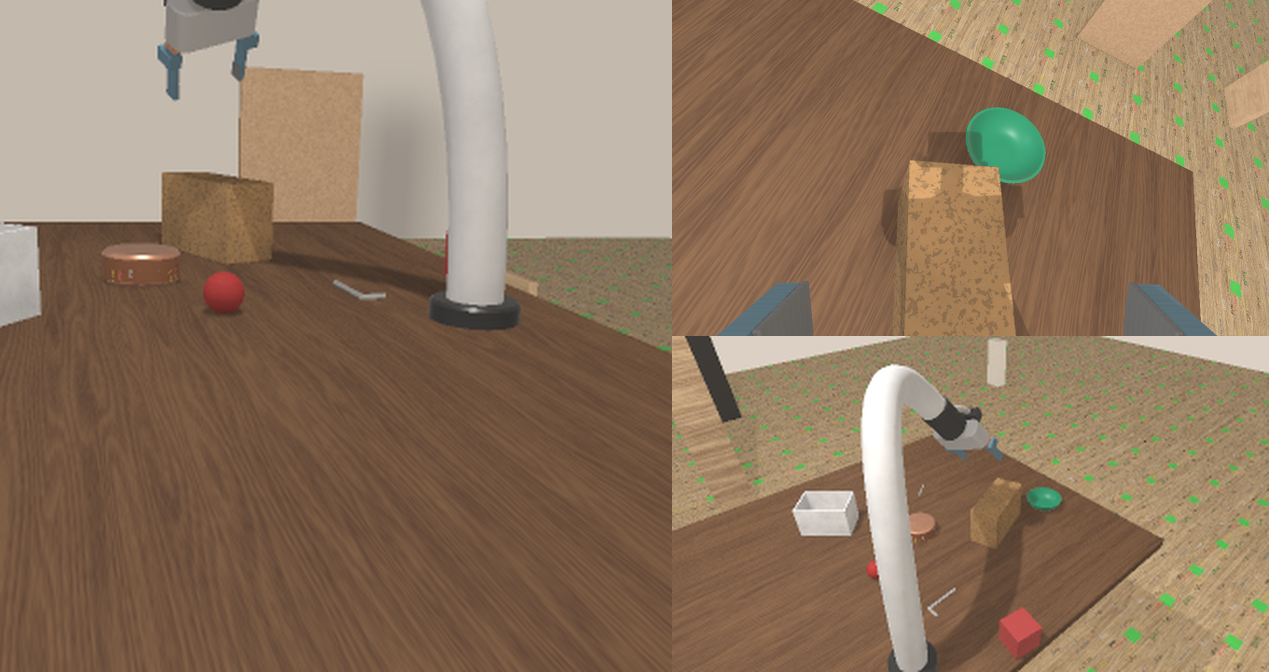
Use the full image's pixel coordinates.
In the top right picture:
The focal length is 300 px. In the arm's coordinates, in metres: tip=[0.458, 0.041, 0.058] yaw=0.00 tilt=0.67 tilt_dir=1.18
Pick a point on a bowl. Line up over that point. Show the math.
Bowl: at (1006, 144)
Going straight down, the gripper lands at: (914, 310)
Gap right in the image ≈ 0.109 m
Gap up in the image ≈ 0.185 m
Image right, in the arm's axes = (cos(yaw), sin(yaw)) = (cos(0.00), sin(0.00)) = (1.000, 0.000)
Image up, in the arm's axes = (-sin(yaw), cos(yaw)) = (0.000, 1.000)
Move = gap right × image right + gap up × image up = 0.109 × (1.000, 0.000) + 0.185 × (0.000, 1.000) = (0.109, 0.185) m
New position = tip + move = (0.458, 0.041) + (0.109, 0.185) = (0.567, 0.226) m
Distance to move = √(0.109² + 0.185²) = 0.215 m
Lined up before the move (within 0.02 m)? 0.215 ≥ 0.02, so no
